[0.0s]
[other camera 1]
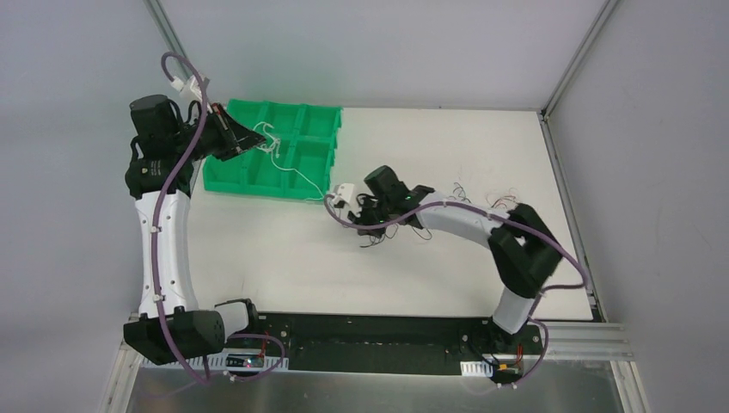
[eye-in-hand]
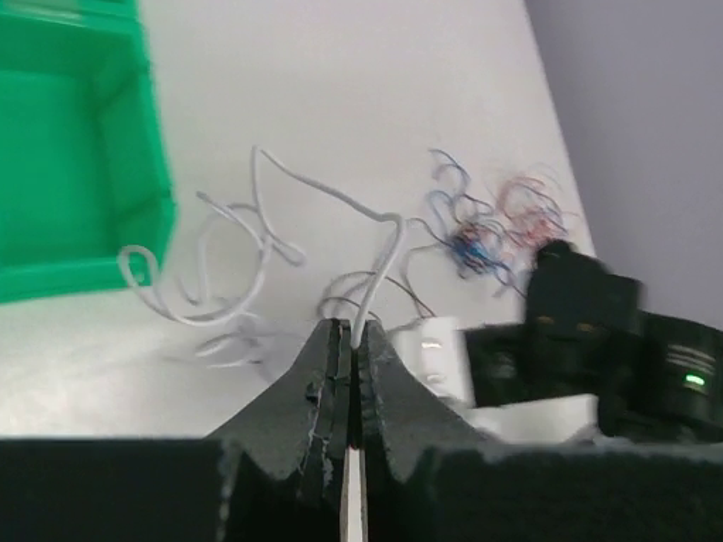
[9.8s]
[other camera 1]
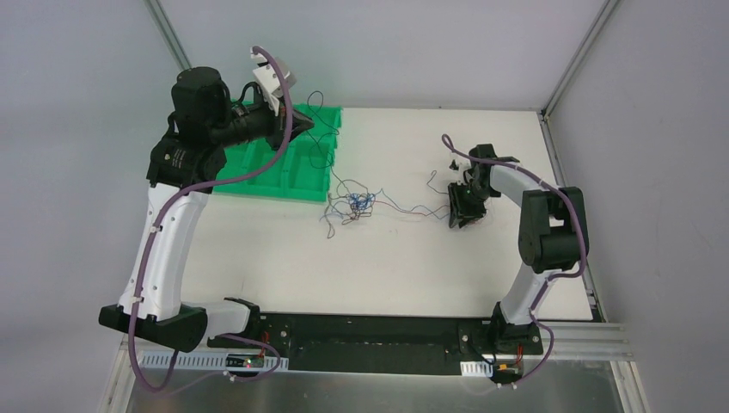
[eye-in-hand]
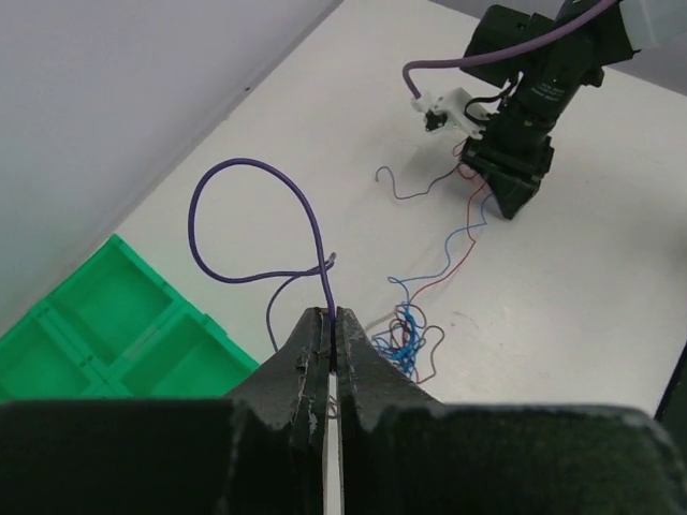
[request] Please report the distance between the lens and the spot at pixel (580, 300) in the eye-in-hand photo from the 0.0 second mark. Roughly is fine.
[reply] 36cm or so.
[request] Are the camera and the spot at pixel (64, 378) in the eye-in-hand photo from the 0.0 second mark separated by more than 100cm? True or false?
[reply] False
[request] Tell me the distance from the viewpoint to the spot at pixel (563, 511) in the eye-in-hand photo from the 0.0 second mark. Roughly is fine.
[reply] About 3cm from the camera.
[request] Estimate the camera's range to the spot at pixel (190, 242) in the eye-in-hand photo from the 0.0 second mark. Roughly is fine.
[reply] 51cm from the camera.
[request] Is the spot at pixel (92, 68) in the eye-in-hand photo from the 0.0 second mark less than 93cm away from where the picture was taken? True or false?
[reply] True
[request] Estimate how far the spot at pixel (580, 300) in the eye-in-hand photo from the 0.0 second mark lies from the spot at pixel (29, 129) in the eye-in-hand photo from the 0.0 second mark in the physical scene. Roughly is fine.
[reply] I get 40cm.
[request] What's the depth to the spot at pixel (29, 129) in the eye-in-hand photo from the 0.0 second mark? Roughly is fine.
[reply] Roughly 44cm.
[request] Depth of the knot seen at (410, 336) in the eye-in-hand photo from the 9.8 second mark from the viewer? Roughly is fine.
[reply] 57cm, roughly.
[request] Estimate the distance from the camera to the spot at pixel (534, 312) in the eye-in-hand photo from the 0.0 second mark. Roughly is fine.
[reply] 36cm from the camera.
